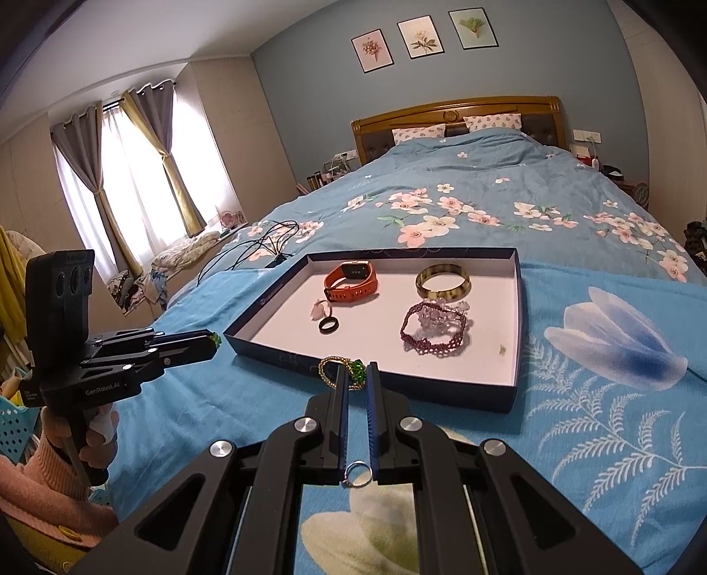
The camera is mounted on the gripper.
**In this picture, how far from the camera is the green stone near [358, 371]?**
0.128 m.

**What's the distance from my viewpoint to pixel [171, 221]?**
2.086 m.

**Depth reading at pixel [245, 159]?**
2.253 m.

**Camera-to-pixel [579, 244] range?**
0.407 m.

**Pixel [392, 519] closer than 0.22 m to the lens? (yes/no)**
Yes.

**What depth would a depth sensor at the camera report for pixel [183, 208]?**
2.092 m.

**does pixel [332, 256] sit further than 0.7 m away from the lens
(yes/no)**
No.

